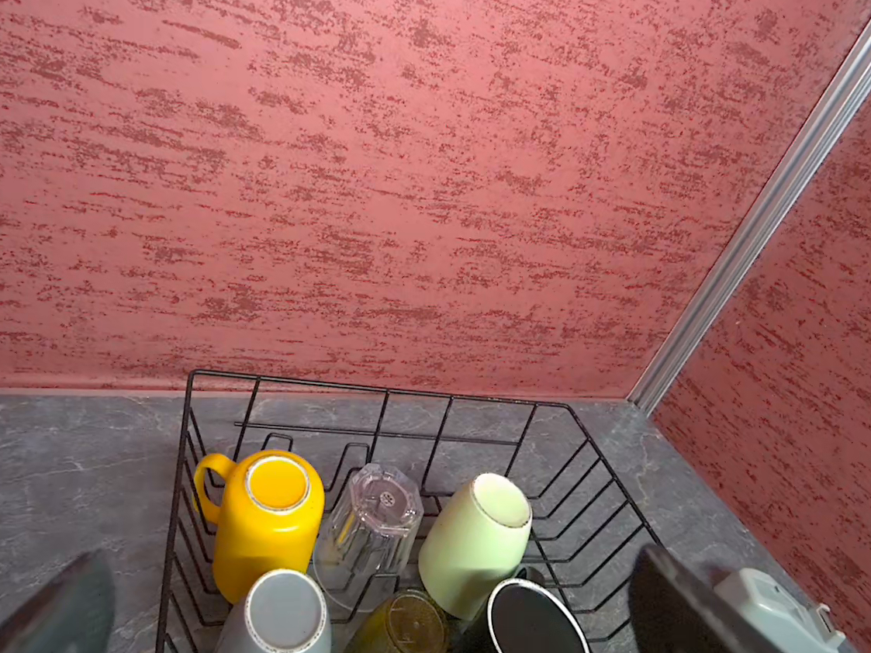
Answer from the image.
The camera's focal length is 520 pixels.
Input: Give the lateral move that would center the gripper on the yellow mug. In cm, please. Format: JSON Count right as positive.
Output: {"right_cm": -7.5}
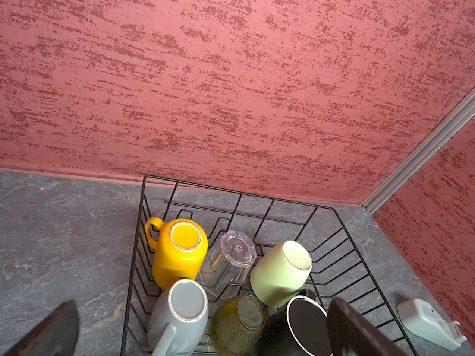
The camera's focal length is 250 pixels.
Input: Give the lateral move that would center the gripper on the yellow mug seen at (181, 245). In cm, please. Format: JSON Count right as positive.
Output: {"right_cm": -3.2}
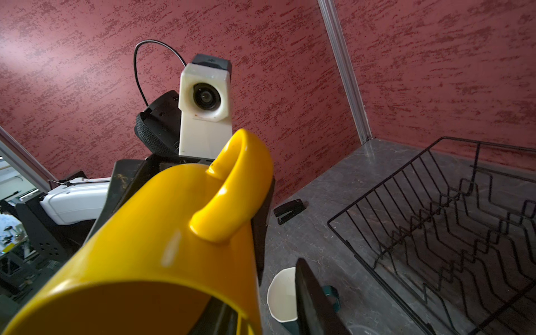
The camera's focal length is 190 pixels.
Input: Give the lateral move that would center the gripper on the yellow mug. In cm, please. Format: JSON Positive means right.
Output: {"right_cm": -3.0}
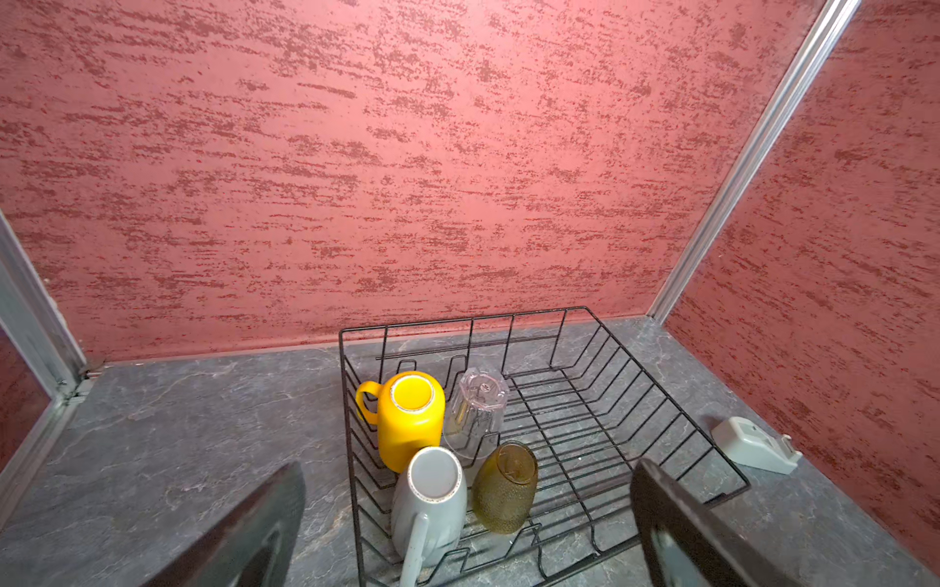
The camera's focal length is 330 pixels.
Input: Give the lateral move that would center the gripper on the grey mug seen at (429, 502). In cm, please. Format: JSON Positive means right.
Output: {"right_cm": -3.3}
